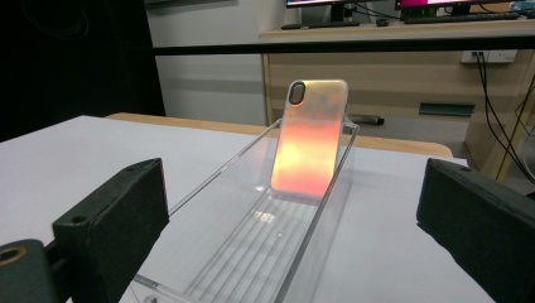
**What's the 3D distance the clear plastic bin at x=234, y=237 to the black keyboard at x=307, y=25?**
About 1.540 meters.

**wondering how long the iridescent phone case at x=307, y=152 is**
About 0.139 meters.

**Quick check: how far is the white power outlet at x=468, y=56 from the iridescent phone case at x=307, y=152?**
About 1.203 meters.

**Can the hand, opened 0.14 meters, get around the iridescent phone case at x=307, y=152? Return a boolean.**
True

